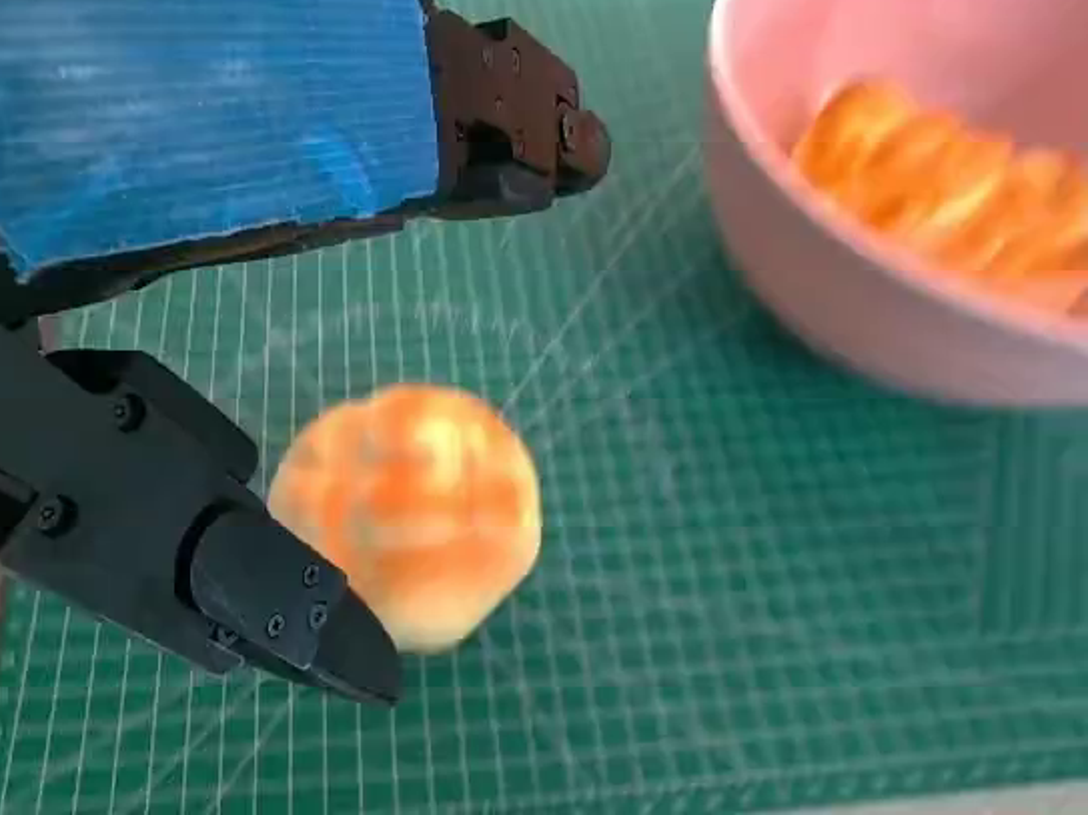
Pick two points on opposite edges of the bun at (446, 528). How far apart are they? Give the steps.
Physical span ≈ 7.3 cm
Edge pixels: (333, 405), (508, 595)
Span in pixels = √((508 - 333)² + (595 - 405)²) = 258 px
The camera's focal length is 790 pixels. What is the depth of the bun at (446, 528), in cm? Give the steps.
Distance from the camera = focal length · physical span / span in pixels = 790 · 7.3 / 258 = 22.4 cm
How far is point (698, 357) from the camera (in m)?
0.290
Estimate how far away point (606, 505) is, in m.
0.260
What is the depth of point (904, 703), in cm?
22.9
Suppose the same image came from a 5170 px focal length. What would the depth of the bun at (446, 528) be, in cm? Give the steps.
Distance from the camera = focal length · physical span / span in pixels = 5170 · 7.3 / 258 = 146.3 cm
